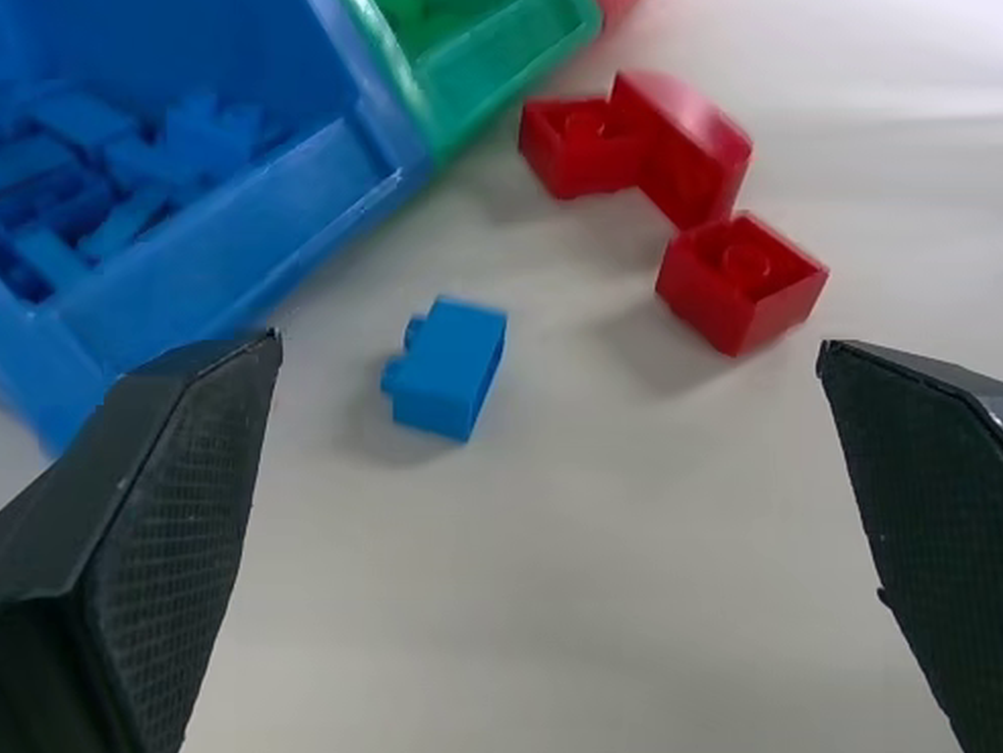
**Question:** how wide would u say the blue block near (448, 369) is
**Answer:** 0.9 in.

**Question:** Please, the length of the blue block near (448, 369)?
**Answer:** 1.3 in.

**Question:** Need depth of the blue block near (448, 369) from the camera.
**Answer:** 7.3 in.

